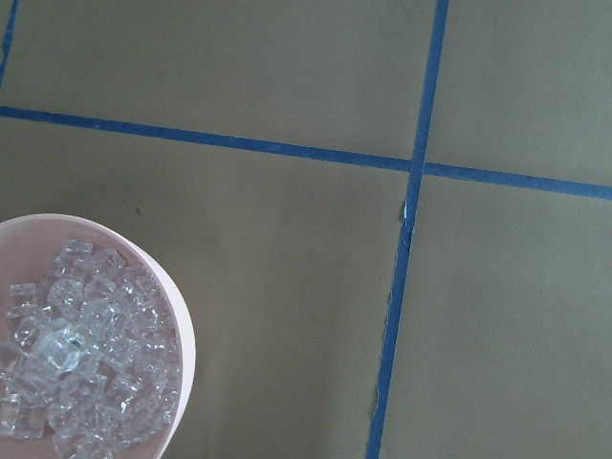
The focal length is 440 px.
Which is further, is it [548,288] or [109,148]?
[109,148]

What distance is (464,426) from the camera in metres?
0.345

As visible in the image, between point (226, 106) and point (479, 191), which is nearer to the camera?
point (479, 191)

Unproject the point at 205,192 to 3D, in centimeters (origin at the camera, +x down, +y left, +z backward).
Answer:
(-3.1, 9.0, -38.9)

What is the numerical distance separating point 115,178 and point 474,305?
1.079 ft

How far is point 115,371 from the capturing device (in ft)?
1.107

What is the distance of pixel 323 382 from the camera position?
1.183ft

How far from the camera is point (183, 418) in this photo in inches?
14.61

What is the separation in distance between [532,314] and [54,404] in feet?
1.242

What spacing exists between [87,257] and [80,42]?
0.708 feet

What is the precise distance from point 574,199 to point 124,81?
15.85 inches

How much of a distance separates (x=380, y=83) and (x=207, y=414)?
0.316 meters

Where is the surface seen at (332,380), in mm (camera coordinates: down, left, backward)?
(124, -20, -360)

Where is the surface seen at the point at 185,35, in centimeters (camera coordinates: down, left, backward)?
(-17.7, 11.2, -40.7)

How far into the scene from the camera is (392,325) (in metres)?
0.359

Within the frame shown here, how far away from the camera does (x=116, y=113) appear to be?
1.335ft

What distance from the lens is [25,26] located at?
1.404 feet

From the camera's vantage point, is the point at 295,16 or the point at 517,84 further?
the point at 295,16

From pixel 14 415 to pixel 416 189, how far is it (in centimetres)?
36.5

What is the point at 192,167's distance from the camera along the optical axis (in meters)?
0.393

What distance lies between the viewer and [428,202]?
1.200 ft
